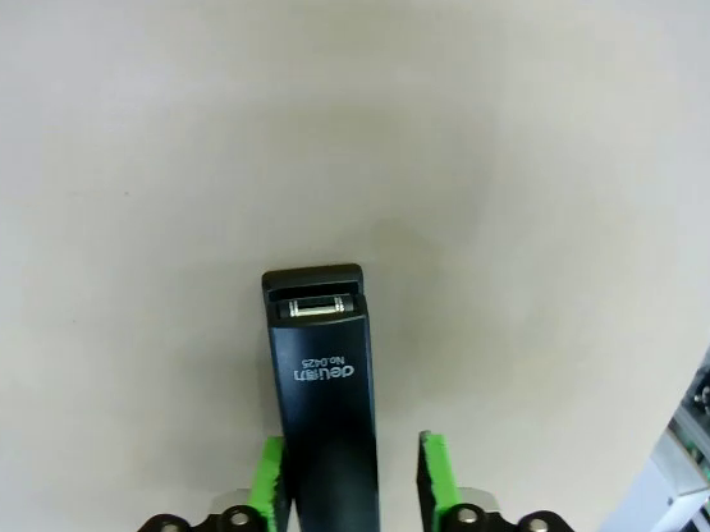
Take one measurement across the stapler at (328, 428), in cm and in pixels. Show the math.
True span: about 2.7 cm
Opposite edges: (283, 434), (373, 424)
Span in the image = sqrt((373 - 283)^2 + (434 - 424)^2) = 91 px
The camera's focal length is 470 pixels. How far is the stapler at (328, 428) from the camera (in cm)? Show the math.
Distance = focal length * true span / span in the image = 470 * 2.7 / 91 = 13.9 cm
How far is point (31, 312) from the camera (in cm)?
14.3
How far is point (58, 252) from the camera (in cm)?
13.4
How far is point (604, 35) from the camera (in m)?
0.119
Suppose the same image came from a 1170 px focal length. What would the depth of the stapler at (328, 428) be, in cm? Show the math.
Distance = focal length * true span / span in the image = 1170 * 2.7 / 91 = 34.7 cm
